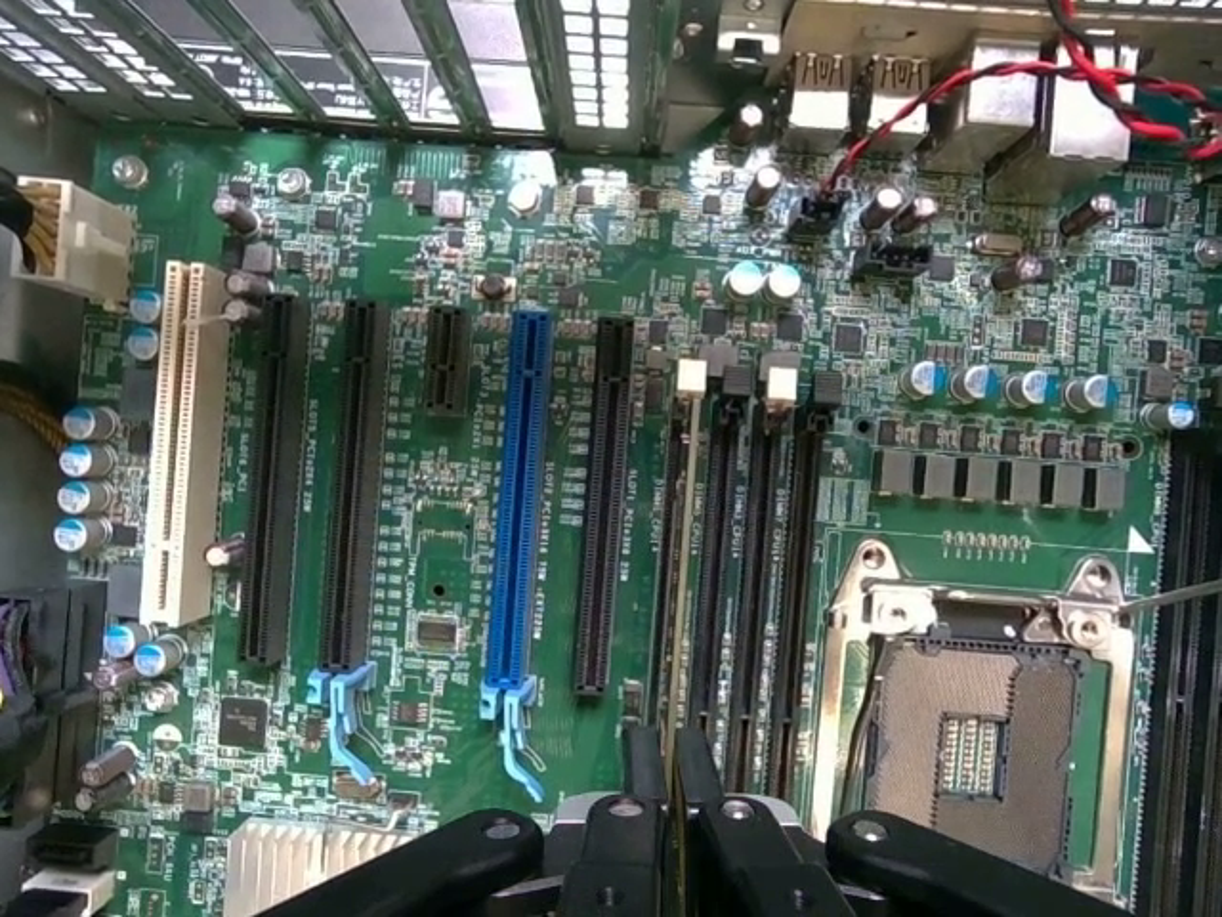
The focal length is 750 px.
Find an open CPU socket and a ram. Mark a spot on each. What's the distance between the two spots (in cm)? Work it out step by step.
Open CPU socket: at (986, 736), depth ≈ 18.6 cm
Ram: at (669, 574), depth ≈ 18.8 cm
Offset in the image plane ≈ 8.9 cm
Depth offset = 18.8 − 18.6 = 0.2 cm
Total distance = √(offset in the image plane² + depth offset²) = √(8.9² + 0.2²) = 8.9 cm
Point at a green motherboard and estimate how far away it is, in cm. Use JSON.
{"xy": [1012, 308], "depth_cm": 18.7}
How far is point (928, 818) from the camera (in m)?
0.19
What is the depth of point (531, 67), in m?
0.15
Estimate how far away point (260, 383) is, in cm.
18.2
